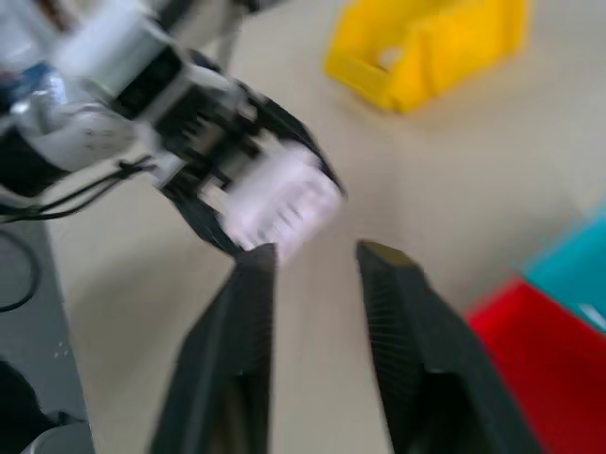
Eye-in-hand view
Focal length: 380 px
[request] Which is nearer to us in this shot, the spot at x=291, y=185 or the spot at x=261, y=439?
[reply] spot at x=261, y=439
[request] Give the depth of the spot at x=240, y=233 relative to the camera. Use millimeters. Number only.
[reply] 170
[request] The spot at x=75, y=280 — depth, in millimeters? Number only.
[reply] 355
